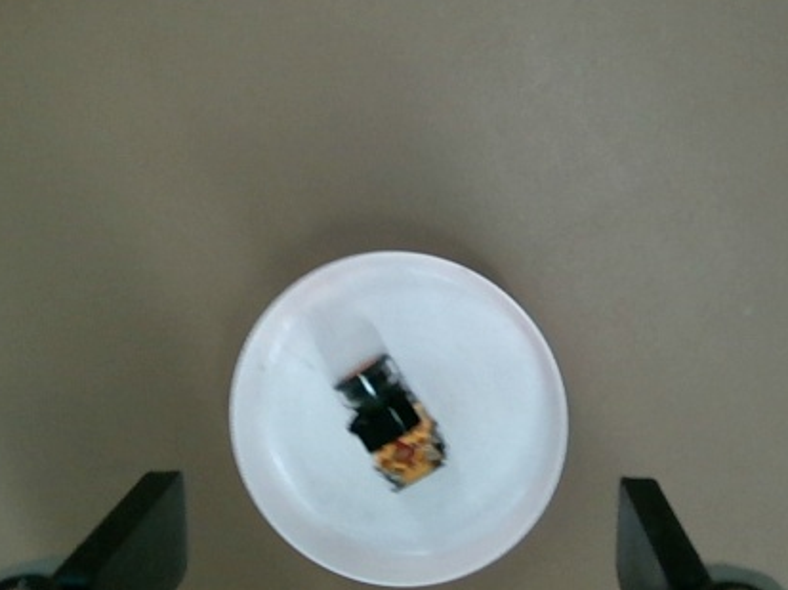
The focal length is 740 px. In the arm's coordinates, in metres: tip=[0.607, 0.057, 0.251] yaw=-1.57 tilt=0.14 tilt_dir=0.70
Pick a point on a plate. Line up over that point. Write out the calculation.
Plate: at (491, 338)
Spot straight below the gripper: (472, 330)
Offset right in the picture ≈ 0.010 m
Offset up in the picture ≈ -0.005 m
Picture right, in the arm's axes = (cos(yaw), sin(yaw)) = (cos(-1.57), sin(-1.57)) = (0.001, -1.000)
Picture up, in the arm's axes = (-sin(yaw), cos(yaw)) = (1.000, 0.001)
Move = offset right · picture right + offset up · picture up = 0.010 · (0.001, -1.000) + (-0.005) · (1.000, 0.001) = (-0.005, -0.010) m
Target = tip + move = (0.607, 0.057) + (-0.005, -0.010) = (0.602, 0.047) m
Length of the move = √((-0.005)² + (-0.010)²) = 0.011 m
Lined up before moving (within 0.02 m)? 0.011 < 0.02, so yes
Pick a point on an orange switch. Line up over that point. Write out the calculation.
Orange switch: at (392, 421)
Spot straight below the gripper: (472, 330)
Offset right in the picture ≈ -0.042 m
Offset up in the picture ≈ -0.045 m
Picture right, in the arm's axes = (cos(yaw), sin(yaw)) = (cos(-1.57), sin(-1.57)) = (0.001, -1.000)
Picture up, in the arm's axes = (-sin(yaw), cos(yaw)) = (1.000, 0.001)
Move = offset right · picture right + offset up · picture up = -0.042 · (0.001, -1.000) + (-0.045) · (1.000, 0.001) = (-0.045, 0.042) m
Target = tip + move = (0.607, 0.057) + (-0.045, 0.042) = (0.562, 0.099) m
Length of the move = √((-0.045)² + 0.042²) = 0.062 m
Lined up before moving (within 0.02 m)? 0.062 ≥ 0.02, so no
